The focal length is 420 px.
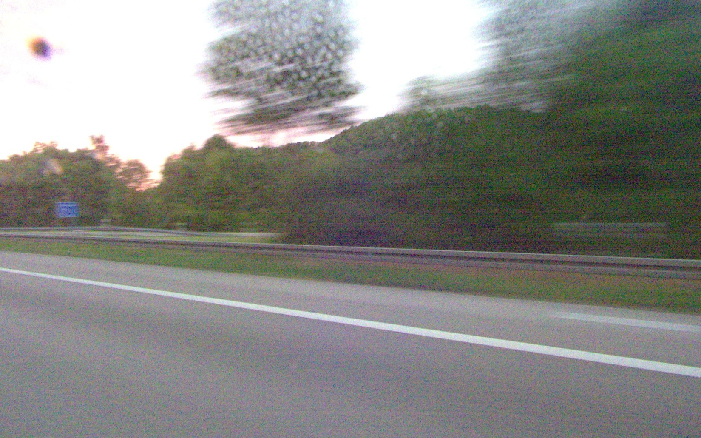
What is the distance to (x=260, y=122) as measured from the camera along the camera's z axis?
646 inches

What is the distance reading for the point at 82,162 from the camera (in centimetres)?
5654

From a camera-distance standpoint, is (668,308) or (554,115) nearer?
(668,308)

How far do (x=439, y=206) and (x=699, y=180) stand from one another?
22.1 ft

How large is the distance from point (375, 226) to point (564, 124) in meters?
6.51

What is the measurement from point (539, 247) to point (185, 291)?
9994mm

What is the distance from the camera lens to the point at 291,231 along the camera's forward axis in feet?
52.8

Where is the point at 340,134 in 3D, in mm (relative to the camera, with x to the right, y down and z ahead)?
(-452, -3876, 19796)

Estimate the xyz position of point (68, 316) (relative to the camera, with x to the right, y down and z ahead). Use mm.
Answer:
(-4406, 1462, 6589)

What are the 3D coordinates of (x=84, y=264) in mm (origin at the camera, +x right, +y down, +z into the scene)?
(-8833, 1449, 13996)

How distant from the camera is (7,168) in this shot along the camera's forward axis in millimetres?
56150

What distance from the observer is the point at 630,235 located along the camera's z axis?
11508 millimetres

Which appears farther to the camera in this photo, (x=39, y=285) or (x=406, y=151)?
(x=406, y=151)

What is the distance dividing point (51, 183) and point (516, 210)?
60.3m

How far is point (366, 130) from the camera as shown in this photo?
20.3 metres

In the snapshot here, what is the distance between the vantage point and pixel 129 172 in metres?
51.7

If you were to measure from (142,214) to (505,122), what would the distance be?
5027cm

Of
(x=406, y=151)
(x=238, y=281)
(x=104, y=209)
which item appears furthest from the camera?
(x=104, y=209)

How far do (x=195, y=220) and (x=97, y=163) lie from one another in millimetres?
21040

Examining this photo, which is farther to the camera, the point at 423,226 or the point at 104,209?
the point at 104,209

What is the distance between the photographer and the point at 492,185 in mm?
12111

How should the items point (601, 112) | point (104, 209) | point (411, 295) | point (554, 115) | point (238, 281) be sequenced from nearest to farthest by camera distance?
point (411, 295) → point (238, 281) → point (601, 112) → point (554, 115) → point (104, 209)

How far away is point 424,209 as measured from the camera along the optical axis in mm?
13853
